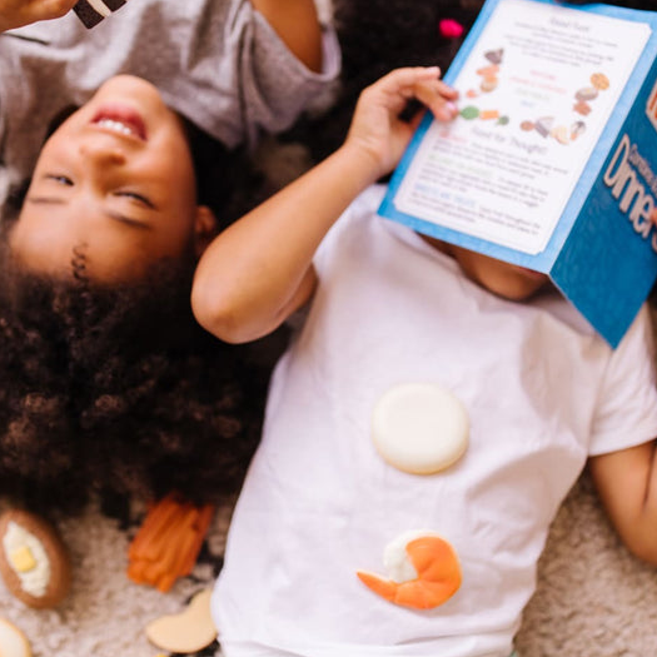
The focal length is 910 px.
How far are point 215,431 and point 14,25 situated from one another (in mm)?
400

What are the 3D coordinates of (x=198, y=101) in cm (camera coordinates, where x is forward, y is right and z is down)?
(87, -13, -22)

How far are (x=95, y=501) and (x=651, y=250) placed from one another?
59 cm

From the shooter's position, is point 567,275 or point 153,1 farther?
point 153,1

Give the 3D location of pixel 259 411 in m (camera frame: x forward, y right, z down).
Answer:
(0.90, -0.07, 0.08)

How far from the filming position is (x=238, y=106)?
879 mm

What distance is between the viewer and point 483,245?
2.33 ft

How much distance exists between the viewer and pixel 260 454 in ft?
2.79

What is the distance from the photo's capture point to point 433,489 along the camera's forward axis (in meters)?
0.77

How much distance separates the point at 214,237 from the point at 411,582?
371mm

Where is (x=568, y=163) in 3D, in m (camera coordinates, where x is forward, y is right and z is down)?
(0.69, 0.18, -0.13)

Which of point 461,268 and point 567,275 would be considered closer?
point 567,275

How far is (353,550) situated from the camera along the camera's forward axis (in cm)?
78

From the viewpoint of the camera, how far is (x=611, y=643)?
892mm

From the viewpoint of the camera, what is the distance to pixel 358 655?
767mm

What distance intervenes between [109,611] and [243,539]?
181 millimetres

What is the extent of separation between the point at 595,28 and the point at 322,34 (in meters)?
0.28

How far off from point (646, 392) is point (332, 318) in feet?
0.97

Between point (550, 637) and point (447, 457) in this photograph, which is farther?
point (550, 637)

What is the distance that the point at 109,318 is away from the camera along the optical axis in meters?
0.77

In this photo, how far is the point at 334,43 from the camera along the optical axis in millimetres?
897
